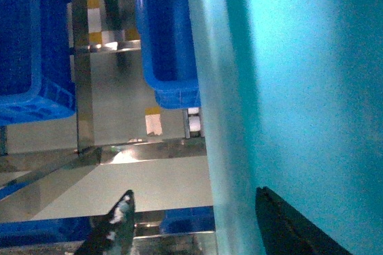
**How far are the gripper fingertips from the bin at <303, 70>? Round it. Reply in plain English.**
From the fingertips, the distance to the bin at <303, 70> comes to 11 cm.

